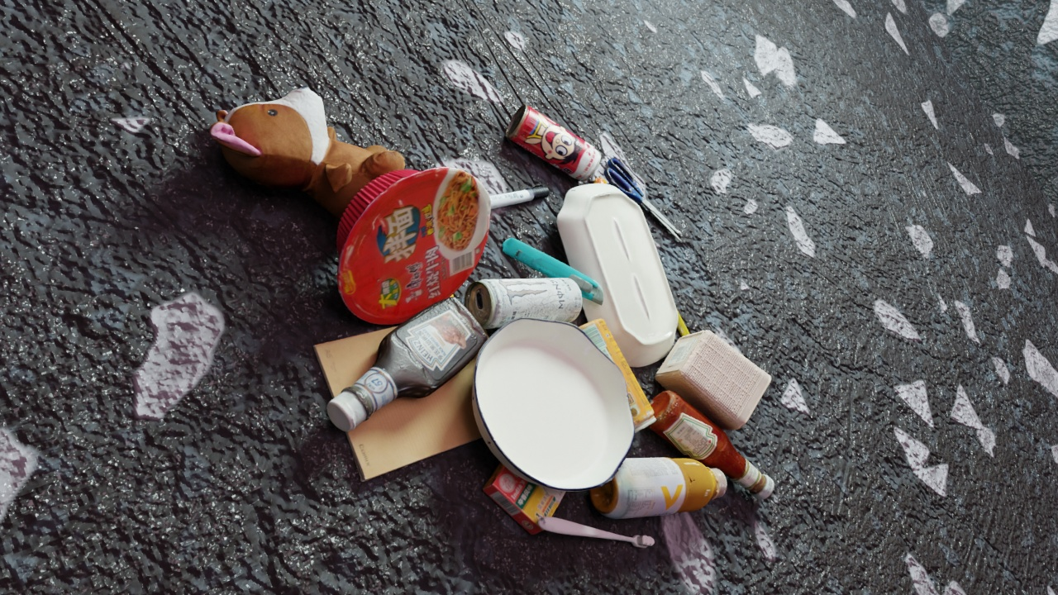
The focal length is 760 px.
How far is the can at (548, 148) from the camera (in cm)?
108.2
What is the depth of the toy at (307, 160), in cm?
81.2
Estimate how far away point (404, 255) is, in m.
0.784
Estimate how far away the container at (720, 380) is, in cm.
101.6
